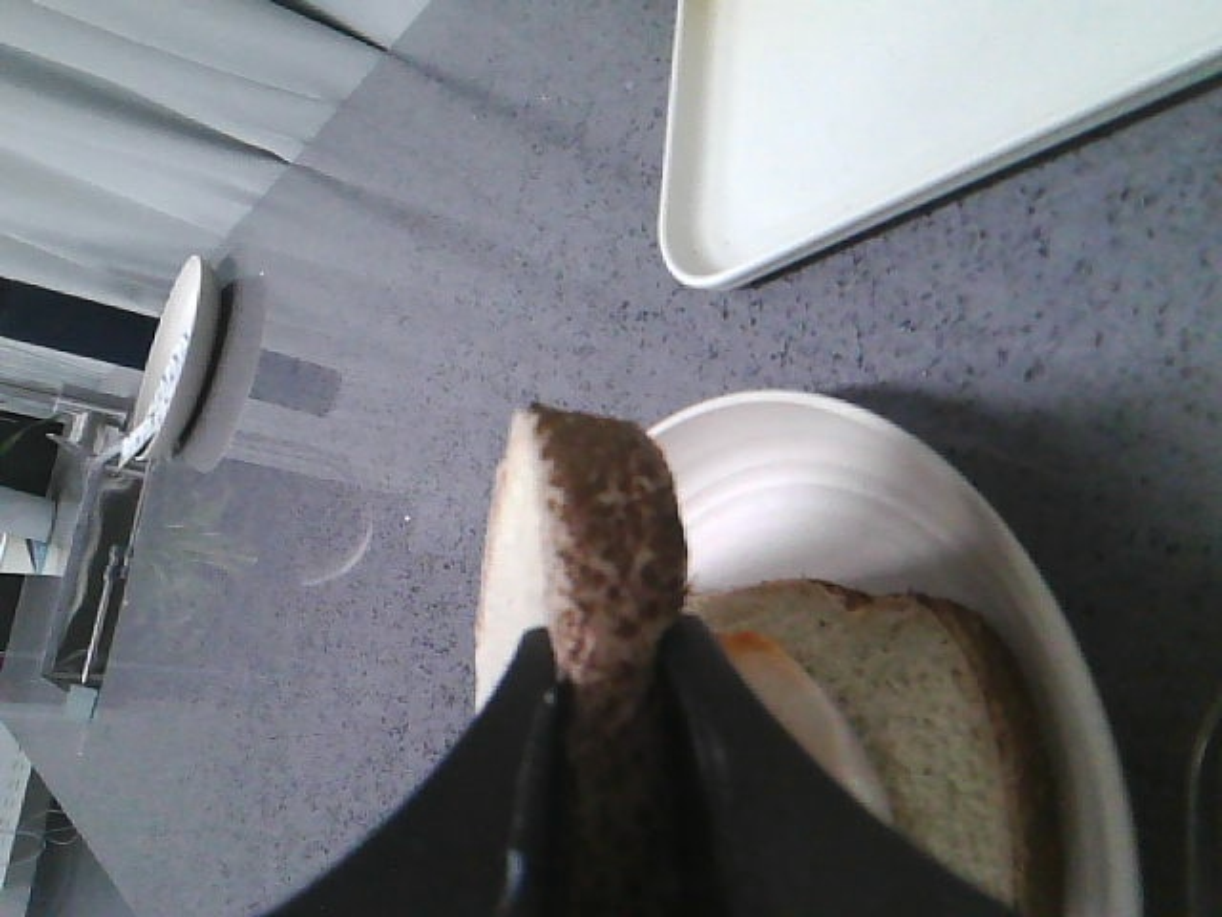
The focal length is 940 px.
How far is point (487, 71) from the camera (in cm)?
49.7
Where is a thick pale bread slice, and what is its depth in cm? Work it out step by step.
Location: (923, 679)
Edge pixels: (870, 758), (996, 637)
Size in pixels = √((996 - 870)² + (758 - 637)²) = 175 px
Physical size ≈ 3.0 cm
Distance = focal length · physical size / size in pixels = 940 · 3.0 / 175 = 16.1 cm
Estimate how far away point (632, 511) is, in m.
0.108
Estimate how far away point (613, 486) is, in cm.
10.9
